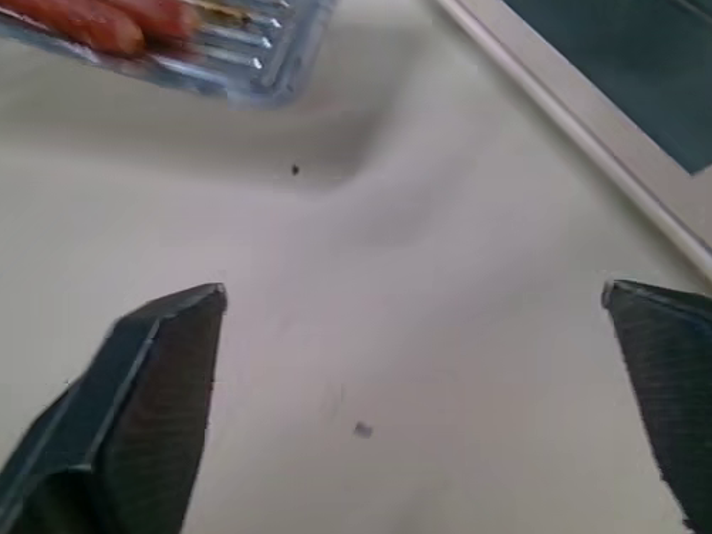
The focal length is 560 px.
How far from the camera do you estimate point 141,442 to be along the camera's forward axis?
2.54 inches

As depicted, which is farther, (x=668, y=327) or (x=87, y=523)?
(x=668, y=327)

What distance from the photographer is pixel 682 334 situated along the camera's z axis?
0.262 ft

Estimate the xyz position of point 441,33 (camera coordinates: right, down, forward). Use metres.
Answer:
(0.050, -0.138, 0.333)

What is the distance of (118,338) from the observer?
7.1cm

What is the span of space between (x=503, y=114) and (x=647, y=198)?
9.9 centimetres

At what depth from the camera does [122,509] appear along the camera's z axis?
6.0 cm

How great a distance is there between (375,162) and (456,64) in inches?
3.69

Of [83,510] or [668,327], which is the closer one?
[83,510]

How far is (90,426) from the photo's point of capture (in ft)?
0.19

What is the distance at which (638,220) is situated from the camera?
0.25 meters

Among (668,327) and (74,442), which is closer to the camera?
(74,442)

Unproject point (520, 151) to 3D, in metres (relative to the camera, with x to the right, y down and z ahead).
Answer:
(0.080, -0.056, 0.276)

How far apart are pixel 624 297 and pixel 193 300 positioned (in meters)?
0.07

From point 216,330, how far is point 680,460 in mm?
74

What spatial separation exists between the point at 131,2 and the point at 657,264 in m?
0.25

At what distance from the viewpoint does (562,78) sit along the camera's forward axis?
244 millimetres

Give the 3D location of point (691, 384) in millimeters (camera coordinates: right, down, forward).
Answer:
(46, 16, 78)

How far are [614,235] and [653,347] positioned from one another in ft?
0.56

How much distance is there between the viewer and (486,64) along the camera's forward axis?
1.037ft

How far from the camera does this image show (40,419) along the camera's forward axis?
61 mm
